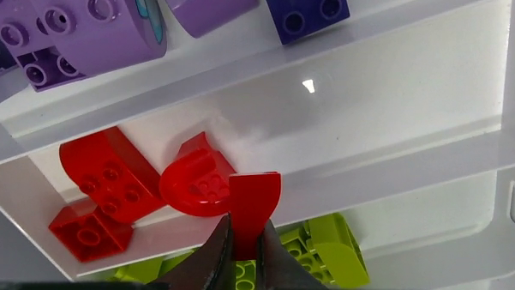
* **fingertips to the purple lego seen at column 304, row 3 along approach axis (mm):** 66
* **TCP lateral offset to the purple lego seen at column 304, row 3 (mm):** 23 to the right
